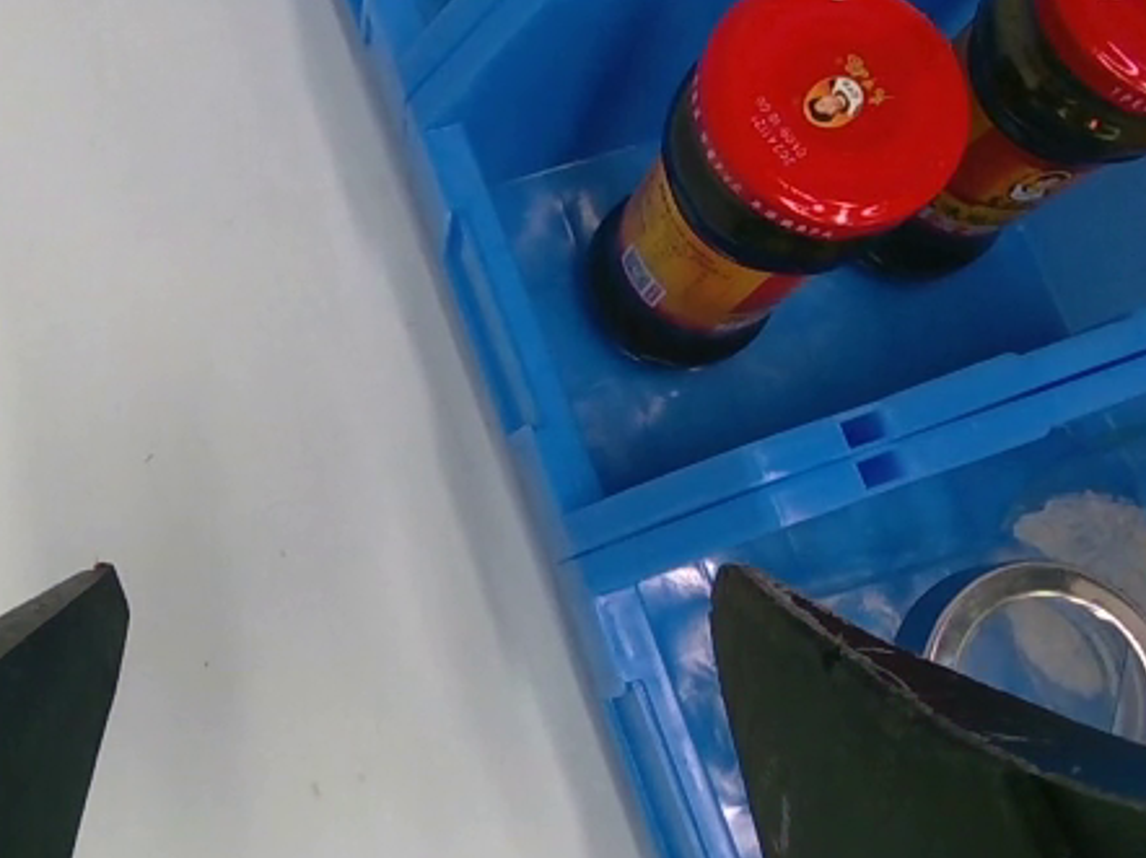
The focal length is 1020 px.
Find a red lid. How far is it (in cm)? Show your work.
Location: (828, 102)
Opposite edges: (708, 44), (953, 167)
Span in the image = sqrt((953 - 708)^2 + (167 - 44)^2) = 274 px
True span: about 6.5 cm
Distance = focal length * true span / span in the image = 1020 * 6.5 / 274 = 24.2 cm
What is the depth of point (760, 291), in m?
0.288
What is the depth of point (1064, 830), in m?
0.060
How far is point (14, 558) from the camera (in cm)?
33.5
